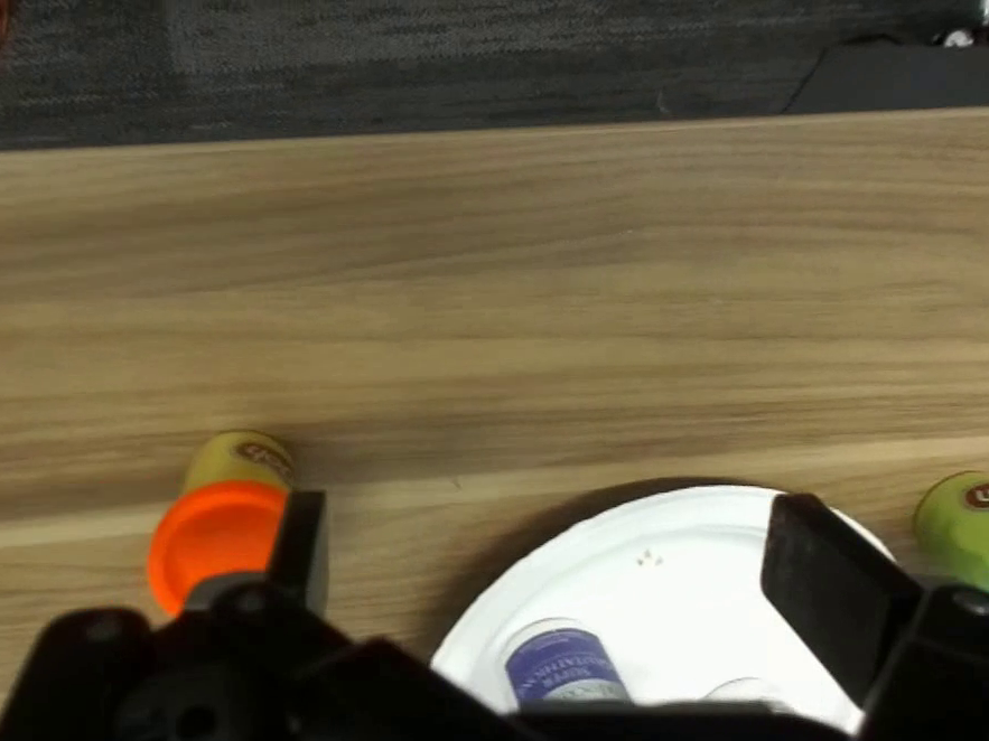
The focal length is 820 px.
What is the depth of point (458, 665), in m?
0.307
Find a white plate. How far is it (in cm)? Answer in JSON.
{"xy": [646, 572], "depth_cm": 32.6}
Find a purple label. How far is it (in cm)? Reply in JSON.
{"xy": [557, 664], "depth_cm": 30.5}
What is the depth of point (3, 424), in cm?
26.8
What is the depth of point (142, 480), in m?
0.283
